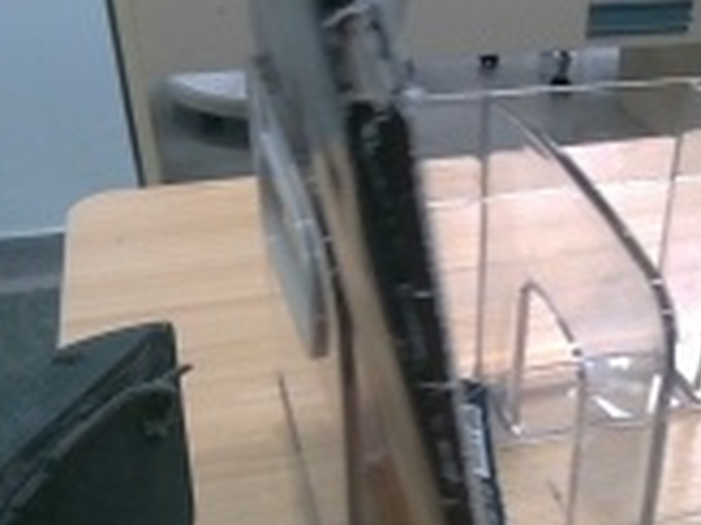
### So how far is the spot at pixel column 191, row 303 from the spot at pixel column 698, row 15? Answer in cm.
Straight line: 152.9 centimetres.

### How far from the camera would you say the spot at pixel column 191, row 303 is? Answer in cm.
Maybe 44.8 centimetres.

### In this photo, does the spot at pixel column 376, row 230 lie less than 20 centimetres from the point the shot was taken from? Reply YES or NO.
YES.

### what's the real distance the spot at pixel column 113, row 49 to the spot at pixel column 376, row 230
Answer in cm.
Straight line: 153.2 centimetres.

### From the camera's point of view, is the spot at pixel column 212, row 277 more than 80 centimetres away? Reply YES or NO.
NO.

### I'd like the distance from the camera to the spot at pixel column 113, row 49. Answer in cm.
That's 155.9 centimetres.

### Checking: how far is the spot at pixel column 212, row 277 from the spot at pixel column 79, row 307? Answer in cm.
approx 6.1 centimetres

